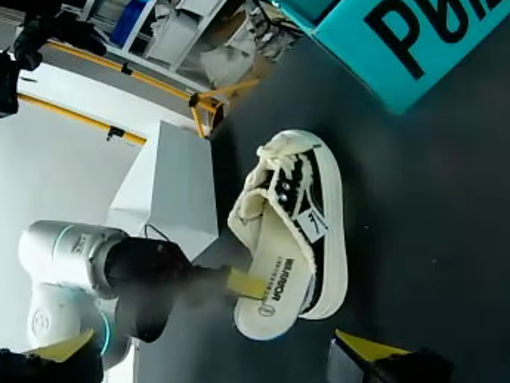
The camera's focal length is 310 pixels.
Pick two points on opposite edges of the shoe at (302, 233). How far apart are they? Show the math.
Physical size ≈ 12.3 cm
Edge pixels: (236, 237), (341, 231)
Size in pixels = √((341 − 236)² + (237 − 231)²) = 105 px
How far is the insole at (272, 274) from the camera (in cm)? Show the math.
Physical size ≈ 6.4 cm
Edge pixels: (250, 268), (308, 285)
Size in pixels = √((308 − 250)² + (285 − 268)²) = 60 px
Depth = focal length × physical size / size in pixels = 310 × 6.4 / 60 = 33.1 cm
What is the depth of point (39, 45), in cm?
157.3
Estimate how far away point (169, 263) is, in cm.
33.3
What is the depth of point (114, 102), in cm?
212.8
